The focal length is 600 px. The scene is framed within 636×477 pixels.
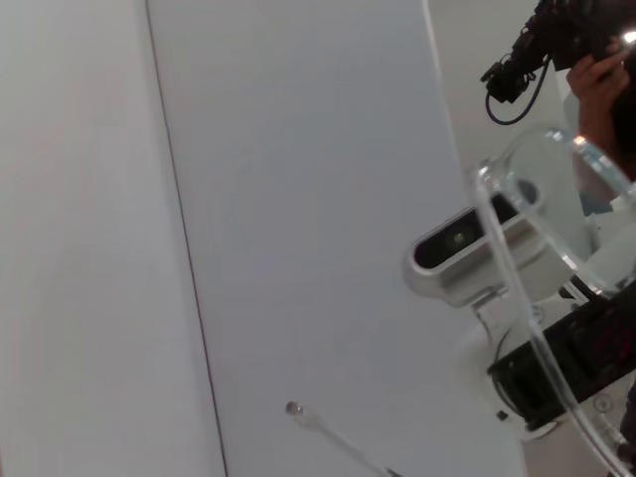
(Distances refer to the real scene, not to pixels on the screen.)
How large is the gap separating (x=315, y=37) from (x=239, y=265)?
1.075ft

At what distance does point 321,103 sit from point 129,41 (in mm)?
270

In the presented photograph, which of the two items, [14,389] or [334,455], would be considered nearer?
[14,389]

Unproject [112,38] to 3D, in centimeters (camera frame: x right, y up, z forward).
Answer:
(-25.3, 25.9, 77.9)

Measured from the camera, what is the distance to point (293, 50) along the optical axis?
0.82 m

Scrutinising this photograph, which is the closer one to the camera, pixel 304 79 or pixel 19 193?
pixel 19 193

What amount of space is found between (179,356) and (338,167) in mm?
324

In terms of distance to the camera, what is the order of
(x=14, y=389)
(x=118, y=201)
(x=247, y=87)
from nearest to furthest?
(x=14, y=389) < (x=118, y=201) < (x=247, y=87)

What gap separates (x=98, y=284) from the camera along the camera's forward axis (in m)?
0.65

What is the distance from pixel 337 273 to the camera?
0.81m

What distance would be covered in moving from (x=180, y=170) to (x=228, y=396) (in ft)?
1.07

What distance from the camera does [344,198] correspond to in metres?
0.81

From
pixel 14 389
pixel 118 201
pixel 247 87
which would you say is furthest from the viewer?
pixel 247 87

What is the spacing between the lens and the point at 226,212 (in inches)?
33.48

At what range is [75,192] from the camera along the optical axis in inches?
25.14

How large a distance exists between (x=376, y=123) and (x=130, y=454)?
495 millimetres

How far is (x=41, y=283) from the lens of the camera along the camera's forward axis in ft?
1.84

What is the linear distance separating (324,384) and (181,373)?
18.9 cm

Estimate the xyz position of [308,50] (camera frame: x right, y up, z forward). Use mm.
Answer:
(-4, 258, 819)

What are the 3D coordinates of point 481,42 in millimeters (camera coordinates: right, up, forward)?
(466, 546, 1670)

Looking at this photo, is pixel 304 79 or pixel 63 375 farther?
pixel 304 79

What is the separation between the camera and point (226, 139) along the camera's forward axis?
2.788 feet

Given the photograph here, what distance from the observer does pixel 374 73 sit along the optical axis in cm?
79.9
